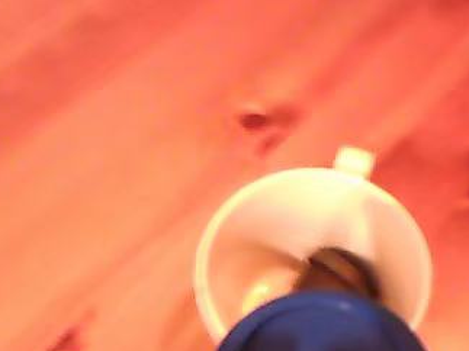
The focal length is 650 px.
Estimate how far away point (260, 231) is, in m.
0.267
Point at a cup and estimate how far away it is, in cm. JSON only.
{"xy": [257, 241], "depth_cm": 27.3}
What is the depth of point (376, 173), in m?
0.342
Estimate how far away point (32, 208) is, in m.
0.323
